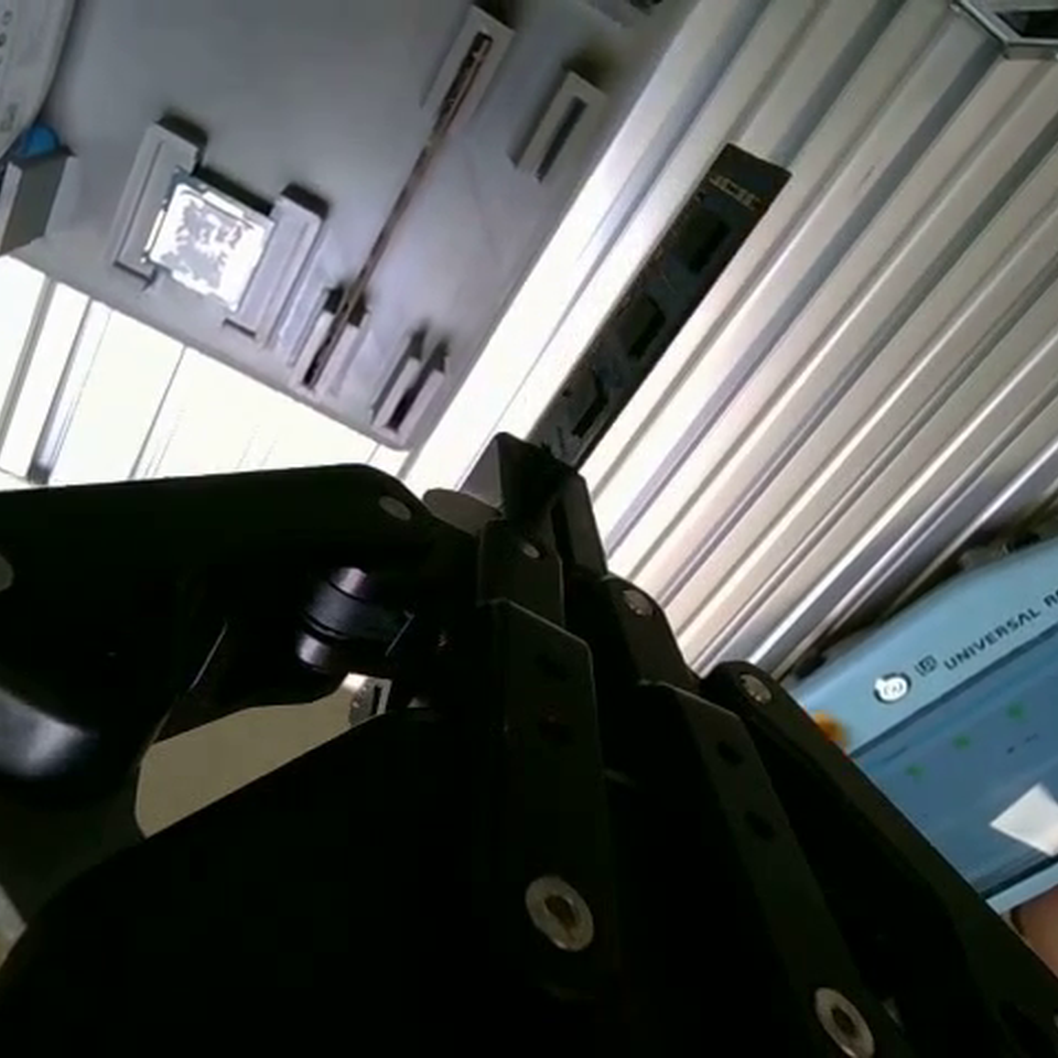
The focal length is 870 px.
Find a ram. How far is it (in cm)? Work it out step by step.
Location: (666, 289)
Endpoints: (554, 450), (759, 158)
Size in pixels = √((759 − 554)² + (450 − 158)²) = 357 px
Actual size ≈ 5.7 cm
Distance = focal length × actual size / size in pixels = 870 × 5.7 / 357 = 13.9 cm
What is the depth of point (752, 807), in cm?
8.3
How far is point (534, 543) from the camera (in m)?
0.120
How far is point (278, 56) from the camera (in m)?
0.290
